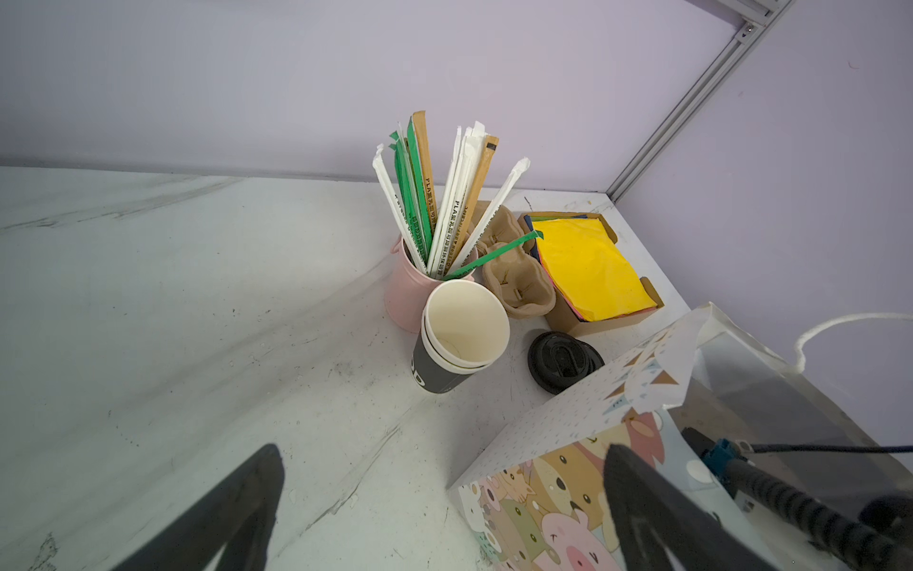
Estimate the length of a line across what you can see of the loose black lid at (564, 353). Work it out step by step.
Actual size ≈ 9.5 cm
Edge pixels: (531, 375), (584, 342)
Apparent size = √((584 − 531)² + (375 − 342)²) = 62 px
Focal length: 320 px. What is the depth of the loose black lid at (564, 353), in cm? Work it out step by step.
Distance from the camera = focal length × actual size / apparent size = 320 × 9.5 / 62 = 49.0 cm
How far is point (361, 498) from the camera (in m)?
0.314
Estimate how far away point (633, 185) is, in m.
0.831
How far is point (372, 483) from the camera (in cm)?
32.3
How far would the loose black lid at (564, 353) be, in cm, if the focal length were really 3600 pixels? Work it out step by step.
Distance from the camera = focal length × actual size / apparent size = 3600 × 9.5 / 62 = 551.6 cm
